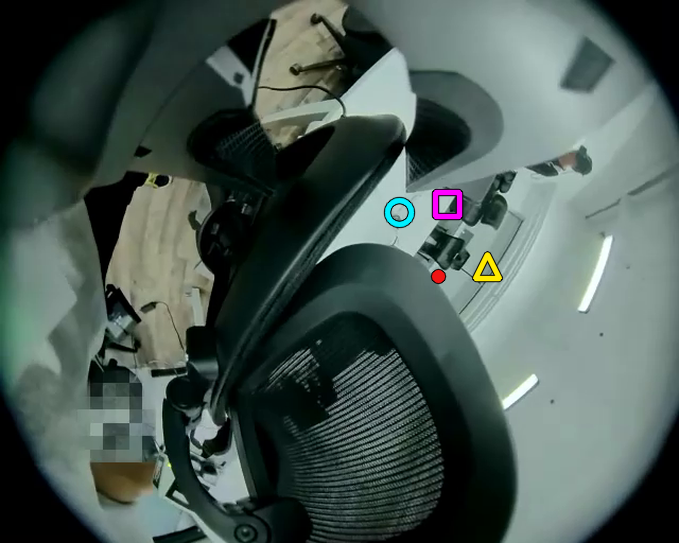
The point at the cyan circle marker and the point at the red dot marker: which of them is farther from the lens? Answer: The point at the red dot marker.
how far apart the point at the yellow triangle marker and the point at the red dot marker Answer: 105.4 cm.
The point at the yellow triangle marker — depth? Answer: 257.2 cm.
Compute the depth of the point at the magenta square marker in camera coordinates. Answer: 98.0 cm.
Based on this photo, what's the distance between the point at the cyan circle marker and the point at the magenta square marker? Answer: 67.5 cm.
